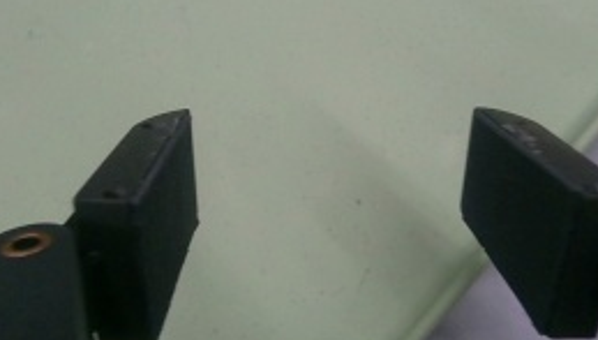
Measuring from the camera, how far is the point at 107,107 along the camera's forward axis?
0.191m

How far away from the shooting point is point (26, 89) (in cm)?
20.9

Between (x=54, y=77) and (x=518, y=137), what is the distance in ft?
0.613

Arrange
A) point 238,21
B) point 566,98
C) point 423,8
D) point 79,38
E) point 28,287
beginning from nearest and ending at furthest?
point 28,287
point 566,98
point 423,8
point 238,21
point 79,38

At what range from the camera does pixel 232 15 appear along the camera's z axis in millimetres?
195

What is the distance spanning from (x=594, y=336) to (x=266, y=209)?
0.306 ft

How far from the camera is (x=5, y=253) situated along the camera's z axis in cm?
6.9

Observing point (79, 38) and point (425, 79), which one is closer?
point (425, 79)

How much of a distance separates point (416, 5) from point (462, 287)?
0.099 m

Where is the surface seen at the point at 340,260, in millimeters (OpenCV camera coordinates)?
(11, 25, 140)

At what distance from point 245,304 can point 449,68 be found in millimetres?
95

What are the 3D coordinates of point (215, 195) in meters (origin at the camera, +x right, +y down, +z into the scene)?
(-0.026, 0.008, 0.160)

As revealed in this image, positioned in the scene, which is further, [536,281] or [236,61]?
[236,61]

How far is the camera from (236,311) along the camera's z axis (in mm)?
141

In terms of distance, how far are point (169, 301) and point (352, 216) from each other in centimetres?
7.0

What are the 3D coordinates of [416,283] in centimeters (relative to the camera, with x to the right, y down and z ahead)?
(3.0, 2.9, 13.1)

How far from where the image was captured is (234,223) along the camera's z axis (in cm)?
15.4

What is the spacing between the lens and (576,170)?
7.9cm

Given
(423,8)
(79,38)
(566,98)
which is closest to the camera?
(566,98)

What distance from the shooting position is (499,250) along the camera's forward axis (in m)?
0.094

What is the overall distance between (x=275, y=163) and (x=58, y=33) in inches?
5.12

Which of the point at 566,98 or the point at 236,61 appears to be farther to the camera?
the point at 236,61

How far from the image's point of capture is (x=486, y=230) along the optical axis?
0.098m
